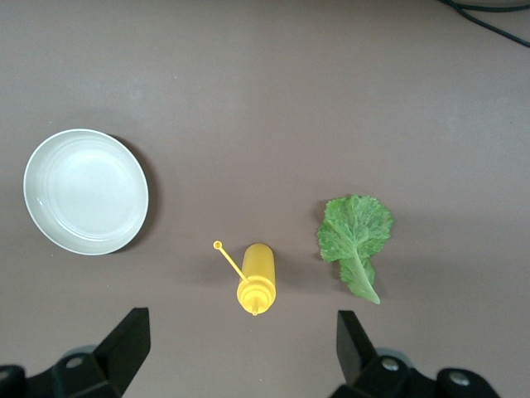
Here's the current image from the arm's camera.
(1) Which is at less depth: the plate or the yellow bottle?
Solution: The yellow bottle.
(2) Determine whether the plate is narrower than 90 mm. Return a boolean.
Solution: False
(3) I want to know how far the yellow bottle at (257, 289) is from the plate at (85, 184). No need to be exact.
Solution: 339 mm.
